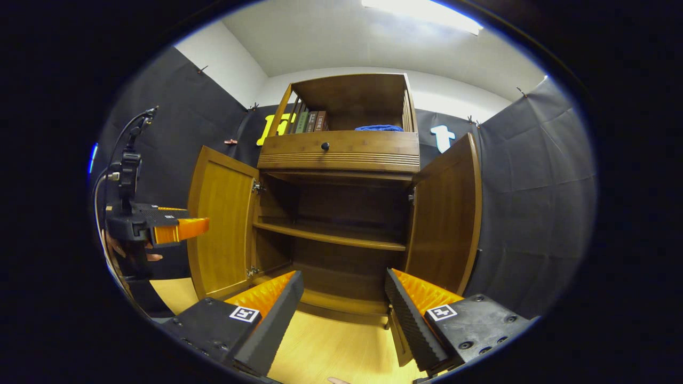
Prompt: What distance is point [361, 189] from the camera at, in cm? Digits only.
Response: 85.1

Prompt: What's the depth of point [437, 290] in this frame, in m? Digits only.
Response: 0.087

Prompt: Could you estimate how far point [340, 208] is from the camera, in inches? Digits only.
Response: 33.7

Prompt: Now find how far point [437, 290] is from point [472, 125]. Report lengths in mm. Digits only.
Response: 1567

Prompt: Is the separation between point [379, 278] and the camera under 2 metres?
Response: yes

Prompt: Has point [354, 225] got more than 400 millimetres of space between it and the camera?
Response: yes

